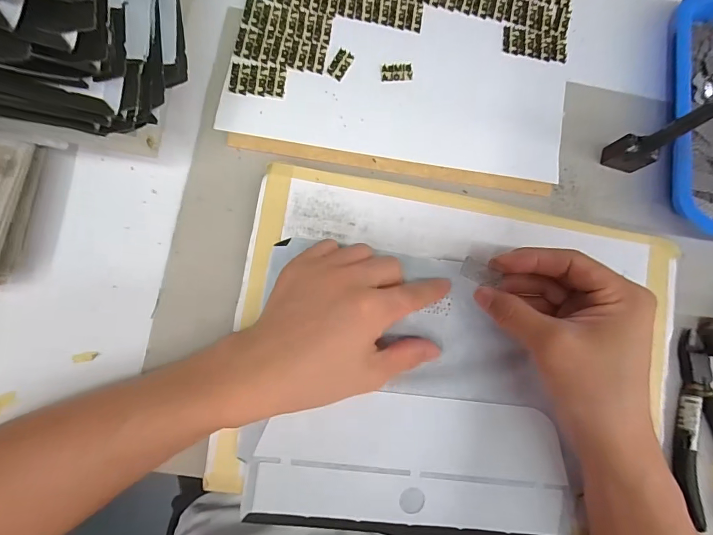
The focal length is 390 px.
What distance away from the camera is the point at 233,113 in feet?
1.03

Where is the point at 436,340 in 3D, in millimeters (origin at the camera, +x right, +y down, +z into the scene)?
(61, 56, 298)

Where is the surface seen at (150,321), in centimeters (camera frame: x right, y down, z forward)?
(-15.4, 4.0, 29.2)

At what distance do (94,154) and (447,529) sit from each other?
385mm

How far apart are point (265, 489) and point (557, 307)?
243mm

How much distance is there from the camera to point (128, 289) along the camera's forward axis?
0.30m

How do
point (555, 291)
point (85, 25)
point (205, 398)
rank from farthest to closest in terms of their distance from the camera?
point (555, 291) > point (205, 398) > point (85, 25)

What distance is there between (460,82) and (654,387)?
29.6 cm

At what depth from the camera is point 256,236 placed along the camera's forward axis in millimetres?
298

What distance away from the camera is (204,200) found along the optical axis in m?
0.30

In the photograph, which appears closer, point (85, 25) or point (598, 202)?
point (85, 25)

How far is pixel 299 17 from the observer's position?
0.33 meters

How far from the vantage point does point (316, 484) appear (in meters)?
0.28

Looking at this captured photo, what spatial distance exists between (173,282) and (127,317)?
0.04 meters

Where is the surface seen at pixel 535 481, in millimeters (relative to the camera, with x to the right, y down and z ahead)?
(130, 156, 285)

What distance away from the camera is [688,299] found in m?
0.33

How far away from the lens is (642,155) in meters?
0.31

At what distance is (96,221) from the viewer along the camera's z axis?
0.30m

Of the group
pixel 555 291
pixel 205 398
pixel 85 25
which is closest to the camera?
pixel 85 25

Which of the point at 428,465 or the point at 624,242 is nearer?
the point at 428,465

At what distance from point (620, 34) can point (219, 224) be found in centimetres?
38.0

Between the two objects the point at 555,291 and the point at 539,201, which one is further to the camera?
the point at 539,201

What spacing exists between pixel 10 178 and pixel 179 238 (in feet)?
0.36
